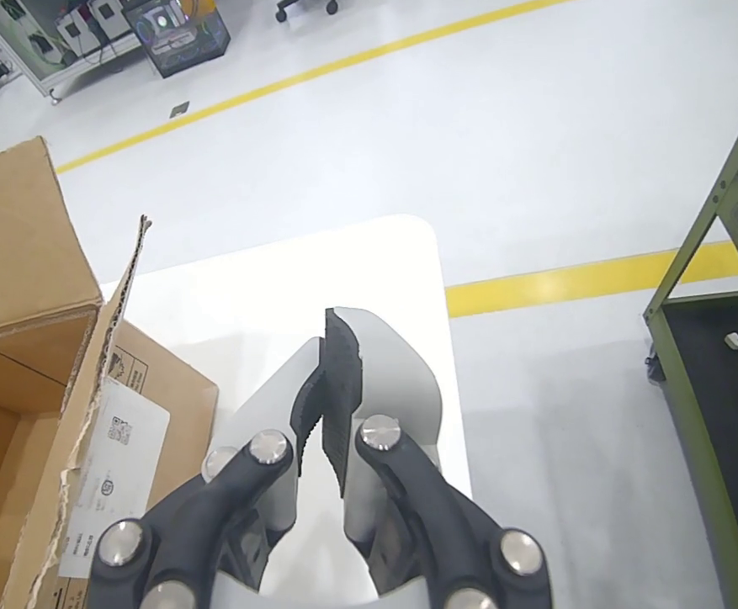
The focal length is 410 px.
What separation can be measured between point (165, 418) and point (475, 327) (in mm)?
851

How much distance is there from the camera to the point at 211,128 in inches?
79.32

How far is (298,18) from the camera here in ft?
7.987

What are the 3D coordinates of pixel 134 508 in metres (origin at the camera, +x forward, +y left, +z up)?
(0.278, 0.182, -0.157)

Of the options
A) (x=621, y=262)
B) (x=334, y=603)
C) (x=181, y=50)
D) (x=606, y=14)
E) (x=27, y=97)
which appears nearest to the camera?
(x=334, y=603)

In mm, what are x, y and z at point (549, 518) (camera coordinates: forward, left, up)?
(781, -353, -423)

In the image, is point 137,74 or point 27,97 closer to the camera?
point 137,74

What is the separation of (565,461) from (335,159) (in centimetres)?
129.3

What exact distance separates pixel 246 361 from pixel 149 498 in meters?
0.163

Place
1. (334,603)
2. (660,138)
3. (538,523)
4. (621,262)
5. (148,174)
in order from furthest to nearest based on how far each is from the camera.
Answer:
1. (148,174)
2. (660,138)
3. (621,262)
4. (538,523)
5. (334,603)

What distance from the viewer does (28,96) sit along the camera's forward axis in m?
3.295

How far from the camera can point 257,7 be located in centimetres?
272.2

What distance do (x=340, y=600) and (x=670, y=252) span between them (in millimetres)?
1134

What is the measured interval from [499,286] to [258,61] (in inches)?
78.74

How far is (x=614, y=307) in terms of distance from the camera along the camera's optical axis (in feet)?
3.268

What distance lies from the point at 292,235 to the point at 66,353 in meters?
1.153

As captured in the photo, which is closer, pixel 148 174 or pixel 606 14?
pixel 606 14

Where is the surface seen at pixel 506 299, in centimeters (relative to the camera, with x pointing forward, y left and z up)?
(107.7, -34.4, 1.0)

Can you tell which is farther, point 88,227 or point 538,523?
point 88,227

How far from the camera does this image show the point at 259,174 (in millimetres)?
1685

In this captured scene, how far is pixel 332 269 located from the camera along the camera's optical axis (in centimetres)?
45.9

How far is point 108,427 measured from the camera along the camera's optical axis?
0.267 meters

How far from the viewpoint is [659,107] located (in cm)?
132.6
